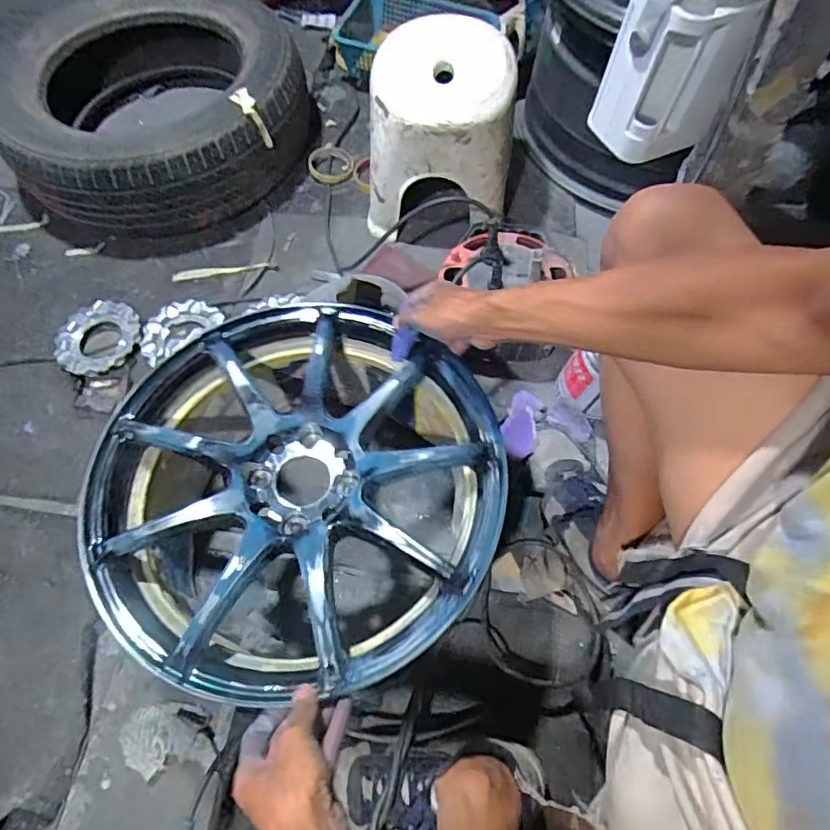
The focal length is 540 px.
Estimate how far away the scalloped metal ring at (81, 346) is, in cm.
88.6
